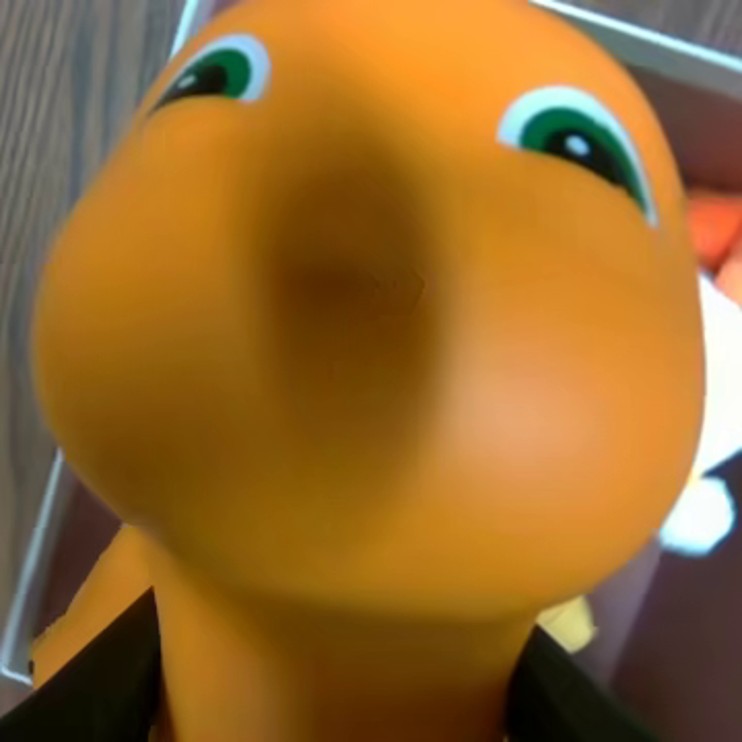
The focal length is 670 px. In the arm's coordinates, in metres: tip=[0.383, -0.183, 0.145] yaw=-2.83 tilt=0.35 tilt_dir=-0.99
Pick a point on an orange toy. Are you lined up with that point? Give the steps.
Orange toy: at (367, 320)
Where the gripper would land: (325, 609)
Offset right in the image ≈ 0.007 m
Offset up in the image ≈ 0.043 m
Image right, in the arm's axes = (cos(yaw), sin(yaw)) = (cos(-2.83), sin(-2.83)) = (-0.952, -0.307)
Image up, in the arm's axes = (-sin(yaw), cos(yaw)) = (0.307, -0.952)
Move = offset right × image right + offset up × image up = 0.007 × (-0.952, -0.307) + 0.043 × (0.307, -0.952) = (0.007, -0.043) m
New position = tip + move = (0.383, -0.183) + (0.007, -0.043) = (0.390, -0.226) m
Length of the move = √(0.007² + (-0.043)²) = 0.044 m
Lined up (within 0.02 m)? 0.044 ≥ 0.02, so no
